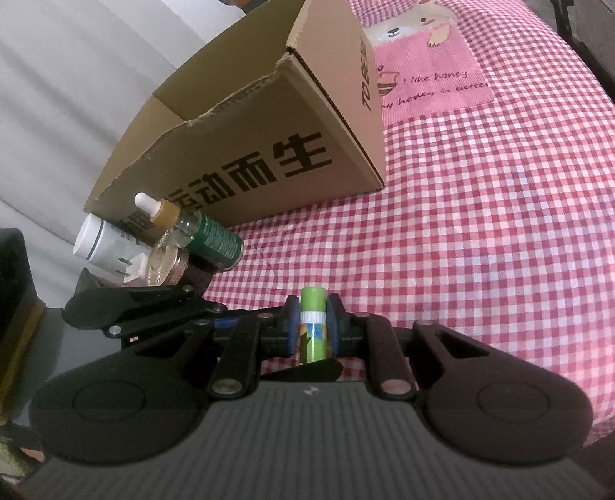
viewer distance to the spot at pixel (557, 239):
11 centimetres
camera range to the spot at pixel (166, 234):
24 centimetres
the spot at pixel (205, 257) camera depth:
21 centimetres
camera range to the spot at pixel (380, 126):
20 centimetres
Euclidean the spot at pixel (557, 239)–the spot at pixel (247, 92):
17 centimetres
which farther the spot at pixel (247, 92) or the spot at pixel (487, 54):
the spot at pixel (487, 54)
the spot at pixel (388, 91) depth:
23 centimetres
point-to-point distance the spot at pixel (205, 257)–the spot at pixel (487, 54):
30 centimetres
